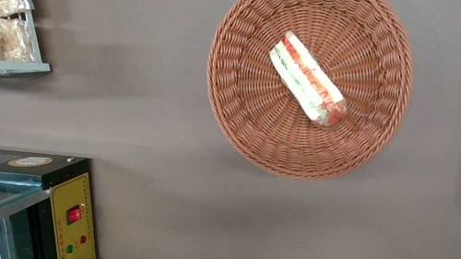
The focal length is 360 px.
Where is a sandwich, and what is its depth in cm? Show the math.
Pixel: (305, 79)
Opposite edges: (291, 93), (321, 70)
Apparent span = √((321 − 291)² + (93 − 70)²) = 38 px
Physical span ≈ 4.9 cm
Distance from the camera = focal length × physical span ÷ apparent span = 360 × 4.9 ÷ 38 = 46.4 cm
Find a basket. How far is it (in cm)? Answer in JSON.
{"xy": [242, 121], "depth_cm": 56.8}
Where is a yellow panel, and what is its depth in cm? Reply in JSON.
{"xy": [72, 240], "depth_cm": 59.5}
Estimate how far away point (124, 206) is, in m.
0.653
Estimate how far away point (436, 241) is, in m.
0.610
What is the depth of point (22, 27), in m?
0.556
